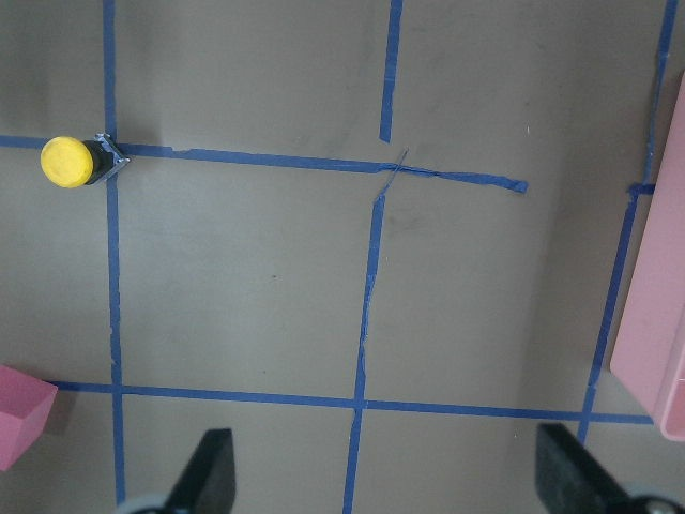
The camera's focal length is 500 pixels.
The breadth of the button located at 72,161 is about 3.3cm.
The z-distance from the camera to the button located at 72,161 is 37.1cm.
